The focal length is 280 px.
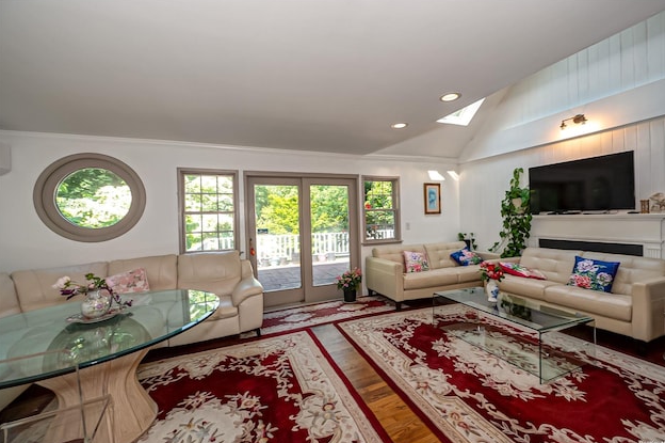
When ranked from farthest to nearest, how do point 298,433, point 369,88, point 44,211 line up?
point 44,211 > point 369,88 > point 298,433

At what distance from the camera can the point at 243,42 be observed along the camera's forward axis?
159cm

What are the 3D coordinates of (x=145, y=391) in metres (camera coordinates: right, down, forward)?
(-1.38, 1.25, 2.08)

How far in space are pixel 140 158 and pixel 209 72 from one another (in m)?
2.27

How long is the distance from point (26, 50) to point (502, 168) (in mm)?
5608

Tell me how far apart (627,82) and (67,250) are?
265 inches

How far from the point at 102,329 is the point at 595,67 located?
5656mm

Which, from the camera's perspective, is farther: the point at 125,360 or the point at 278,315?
the point at 278,315

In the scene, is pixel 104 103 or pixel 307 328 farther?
pixel 307 328

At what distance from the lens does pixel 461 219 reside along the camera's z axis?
5.51 metres

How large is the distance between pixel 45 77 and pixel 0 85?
442mm

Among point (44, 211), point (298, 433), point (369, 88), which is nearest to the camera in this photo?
point (298, 433)

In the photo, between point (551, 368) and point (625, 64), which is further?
point (625, 64)

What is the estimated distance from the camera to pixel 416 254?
4.49 meters

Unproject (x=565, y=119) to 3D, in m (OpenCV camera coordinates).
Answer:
(3.14, -1.38, 3.69)

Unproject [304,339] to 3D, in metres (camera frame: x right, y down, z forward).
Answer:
(-0.31, 1.30, 3.07)

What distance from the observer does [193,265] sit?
3506 mm

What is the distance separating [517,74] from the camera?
201 centimetres

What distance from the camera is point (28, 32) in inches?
58.6

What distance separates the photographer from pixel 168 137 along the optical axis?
346 centimetres

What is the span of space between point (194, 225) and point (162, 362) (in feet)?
5.89

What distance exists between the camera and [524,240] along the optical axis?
437 cm

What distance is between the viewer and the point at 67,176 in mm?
3281
